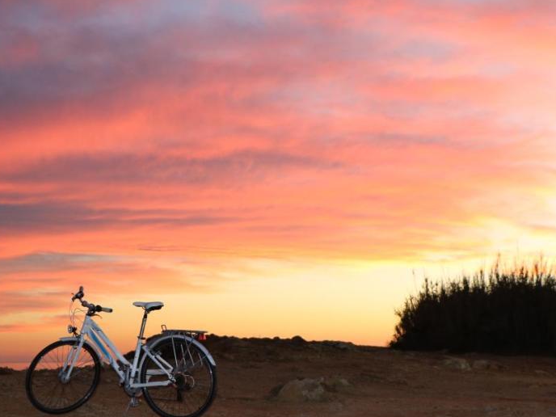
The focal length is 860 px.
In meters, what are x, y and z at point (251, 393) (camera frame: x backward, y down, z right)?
(-11.93, 2.56, -0.36)

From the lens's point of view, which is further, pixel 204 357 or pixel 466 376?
pixel 466 376

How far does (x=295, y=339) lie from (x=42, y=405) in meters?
8.72

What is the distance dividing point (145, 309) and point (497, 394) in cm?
559

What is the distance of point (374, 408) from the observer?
1036 centimetres

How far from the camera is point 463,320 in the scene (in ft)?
69.3

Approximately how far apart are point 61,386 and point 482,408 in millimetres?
4957

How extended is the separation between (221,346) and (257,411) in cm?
654

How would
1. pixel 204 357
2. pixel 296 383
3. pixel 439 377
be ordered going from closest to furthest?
pixel 204 357, pixel 296 383, pixel 439 377

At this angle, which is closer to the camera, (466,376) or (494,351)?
(466,376)

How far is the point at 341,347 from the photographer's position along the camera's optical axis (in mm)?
17450

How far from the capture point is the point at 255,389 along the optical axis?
12409mm

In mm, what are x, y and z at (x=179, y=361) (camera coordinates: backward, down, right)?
(-9572, 1691, -1082)

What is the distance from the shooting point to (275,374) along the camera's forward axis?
1385cm

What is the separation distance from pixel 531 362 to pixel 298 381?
7.67 m

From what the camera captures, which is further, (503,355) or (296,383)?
(503,355)

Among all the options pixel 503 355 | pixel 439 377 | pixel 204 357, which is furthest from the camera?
pixel 503 355

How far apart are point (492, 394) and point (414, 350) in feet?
30.7

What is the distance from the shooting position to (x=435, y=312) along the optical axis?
2183 cm

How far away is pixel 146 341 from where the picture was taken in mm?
9693

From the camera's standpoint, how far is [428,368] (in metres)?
15.0

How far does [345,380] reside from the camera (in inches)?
494

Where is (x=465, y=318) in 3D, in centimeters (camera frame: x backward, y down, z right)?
(-2114, 271, 460)
